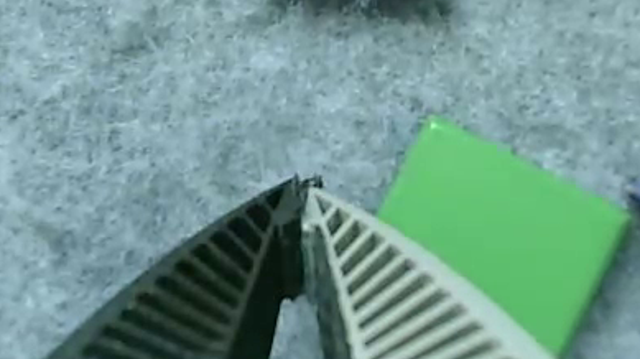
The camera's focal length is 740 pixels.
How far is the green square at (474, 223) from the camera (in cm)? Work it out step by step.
Actual span ≈ 3.5 cm
Edge pixels: (394, 181), (598, 287)
Span in pixels = √((598 − 394)² + (287 − 181)²) = 230 px
Depth = focal length × actual span ÷ span in pixels = 740 × 3.5 ÷ 230 = 11.3 cm
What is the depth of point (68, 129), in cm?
14.2
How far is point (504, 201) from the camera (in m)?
0.12
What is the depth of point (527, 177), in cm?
11.9
